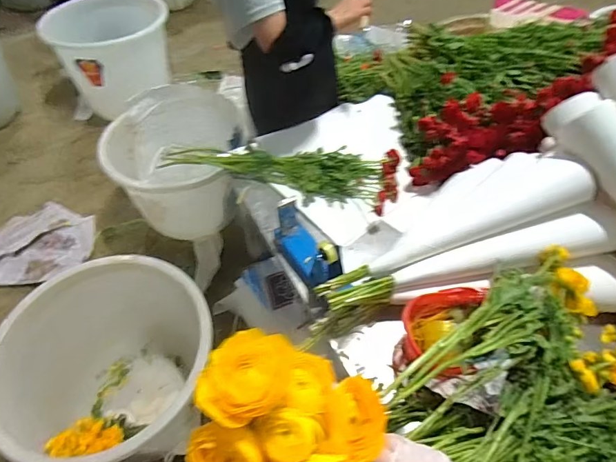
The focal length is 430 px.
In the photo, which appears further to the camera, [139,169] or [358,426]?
[139,169]

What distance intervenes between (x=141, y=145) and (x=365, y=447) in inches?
75.17

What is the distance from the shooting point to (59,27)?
2.167 meters

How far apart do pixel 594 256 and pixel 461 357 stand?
40.2cm

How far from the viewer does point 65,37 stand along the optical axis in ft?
7.229

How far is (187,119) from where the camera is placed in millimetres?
1885

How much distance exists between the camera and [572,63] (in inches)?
39.83

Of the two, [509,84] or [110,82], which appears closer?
[509,84]

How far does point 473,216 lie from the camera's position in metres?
0.867

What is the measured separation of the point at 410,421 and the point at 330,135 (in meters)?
0.724

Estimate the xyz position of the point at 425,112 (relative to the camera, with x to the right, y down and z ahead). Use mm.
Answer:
(272, -278, 1013)

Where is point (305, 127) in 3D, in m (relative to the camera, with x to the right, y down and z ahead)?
(-0.009, -0.284, 1.173)

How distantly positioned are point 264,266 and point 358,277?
0.624m

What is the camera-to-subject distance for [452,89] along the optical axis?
1.017m

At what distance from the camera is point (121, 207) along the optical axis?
206.5 cm

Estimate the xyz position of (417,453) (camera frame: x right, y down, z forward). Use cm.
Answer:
(10.2, 20.9, 40.2)

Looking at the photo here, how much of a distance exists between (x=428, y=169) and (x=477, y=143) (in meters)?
0.114

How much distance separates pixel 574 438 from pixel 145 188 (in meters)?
1.525

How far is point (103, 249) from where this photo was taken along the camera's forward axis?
1.884 metres

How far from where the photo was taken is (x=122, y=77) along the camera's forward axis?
248.6 cm

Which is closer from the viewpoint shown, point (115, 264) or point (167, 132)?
point (115, 264)

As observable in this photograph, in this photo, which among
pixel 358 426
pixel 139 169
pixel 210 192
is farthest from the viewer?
pixel 139 169

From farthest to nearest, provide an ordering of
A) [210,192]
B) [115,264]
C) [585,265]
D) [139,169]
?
1. [139,169]
2. [210,192]
3. [115,264]
4. [585,265]
